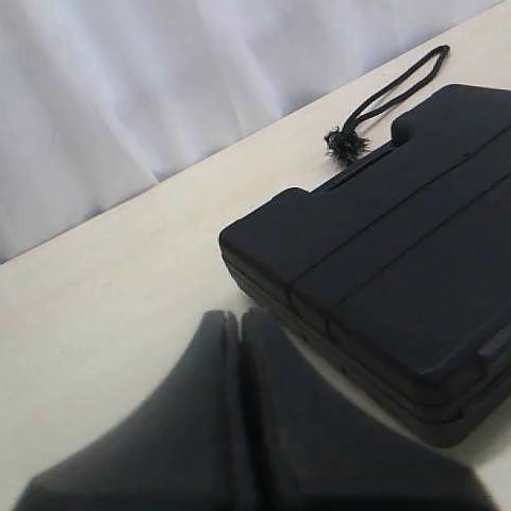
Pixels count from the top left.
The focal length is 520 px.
Is the case still farther away than 20cm along the line the tool tip is pointing? Return JSON.
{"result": false}
Is the case to your left, gripper-wise? Return JSON.
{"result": false}
